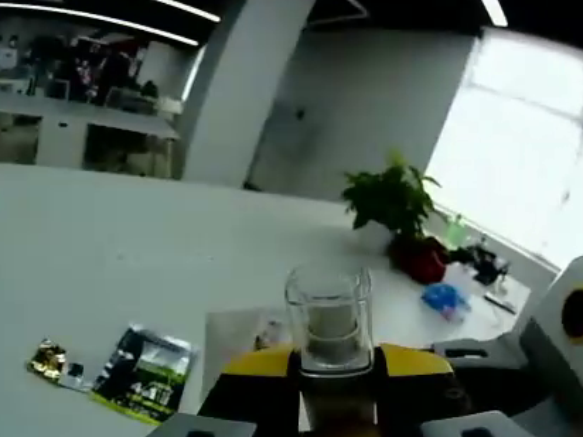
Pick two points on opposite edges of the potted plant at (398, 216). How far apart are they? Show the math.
Actual span ≈ 41.2 cm
Opposite edges: (383, 172), (421, 281)
Apparent span = √((421 - 383)² + (281 - 172)²) = 115 px
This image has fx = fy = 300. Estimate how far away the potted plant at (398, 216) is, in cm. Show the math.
Depth = focal length · actual span / apparent span = 300 · 41.2 / 115 = 107.5 cm
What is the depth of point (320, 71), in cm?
317.7
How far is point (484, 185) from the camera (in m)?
2.106
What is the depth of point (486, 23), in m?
2.013
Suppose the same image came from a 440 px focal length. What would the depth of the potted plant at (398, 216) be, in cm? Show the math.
Depth = focal length · actual span / apparent span = 440 · 41.2 / 115 = 157.6 cm
